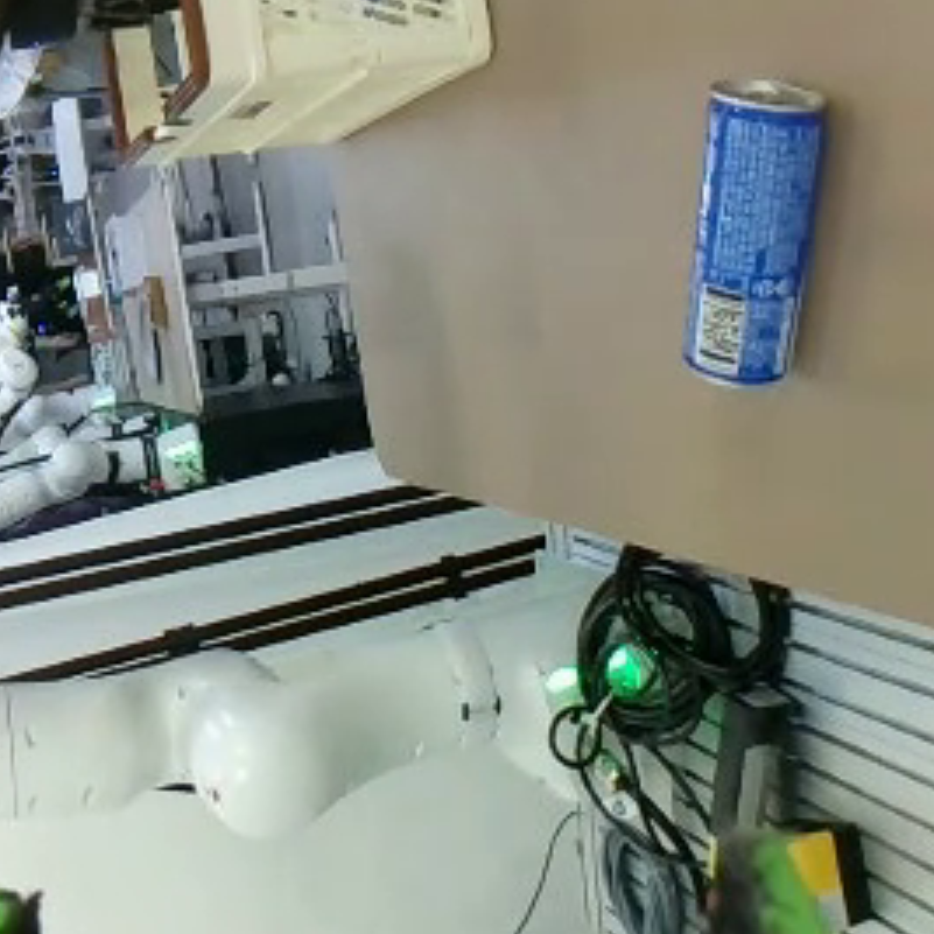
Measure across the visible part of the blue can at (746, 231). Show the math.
Physical span ≈ 5.0 cm
Opposite edges: (696, 227), (808, 238)
Apparent span = √((808 − 696)² + (238 − 227)²) = 113 px
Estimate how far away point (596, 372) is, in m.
0.78
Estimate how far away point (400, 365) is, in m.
1.11
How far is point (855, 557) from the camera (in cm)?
56.9
